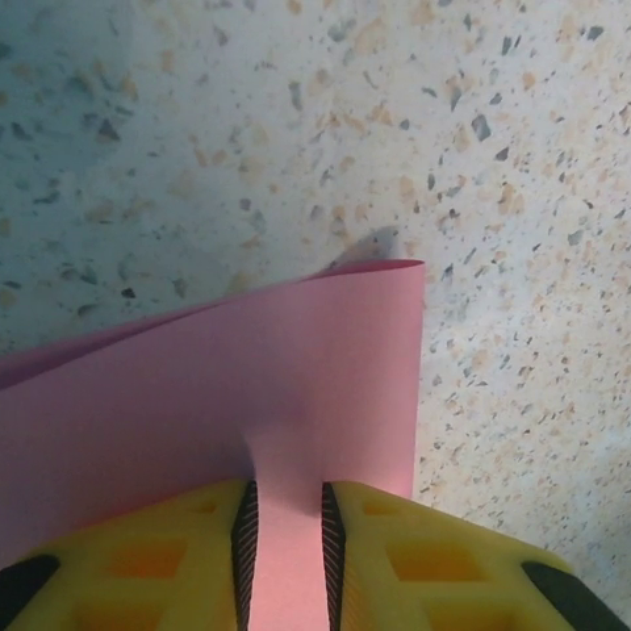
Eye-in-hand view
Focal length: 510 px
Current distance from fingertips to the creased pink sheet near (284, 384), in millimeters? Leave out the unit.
25
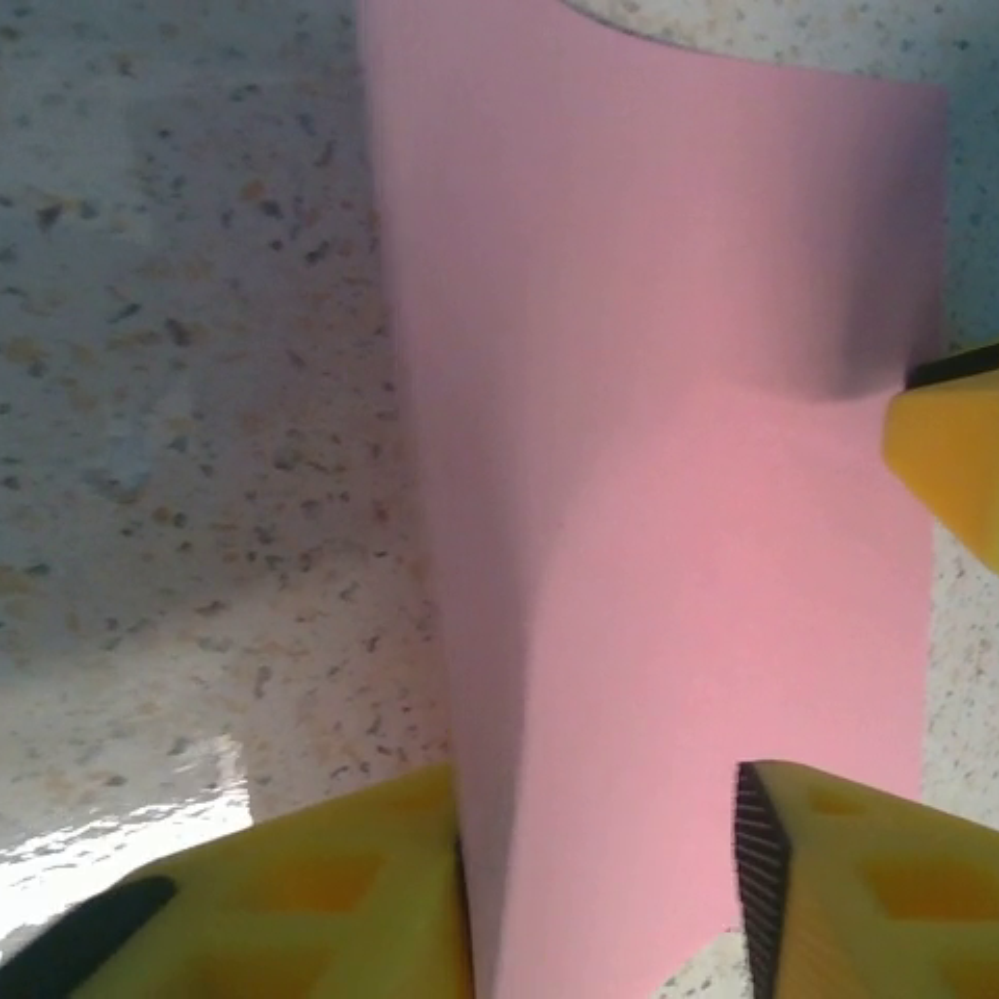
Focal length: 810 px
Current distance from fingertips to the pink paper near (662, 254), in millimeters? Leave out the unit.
95
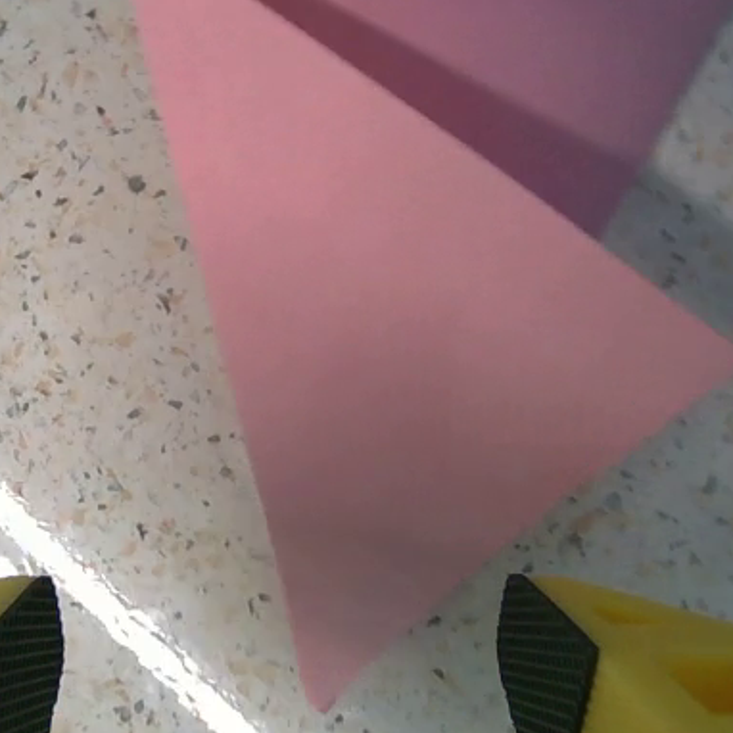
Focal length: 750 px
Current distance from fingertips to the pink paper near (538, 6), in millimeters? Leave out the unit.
115
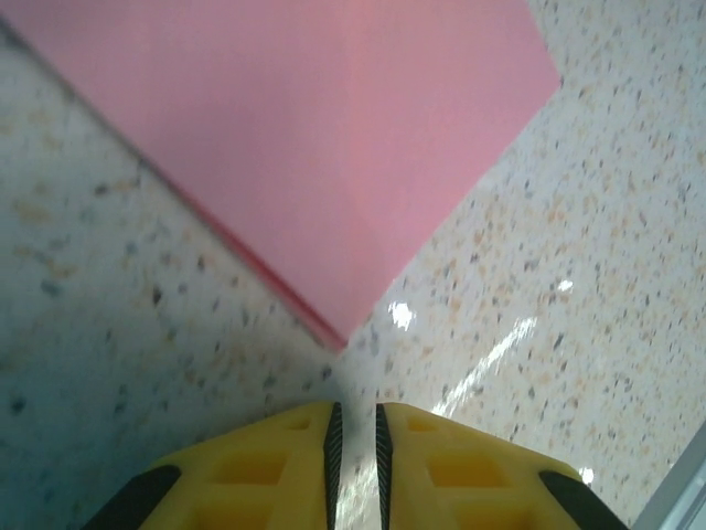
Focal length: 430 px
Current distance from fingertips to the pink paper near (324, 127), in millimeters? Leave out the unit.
62
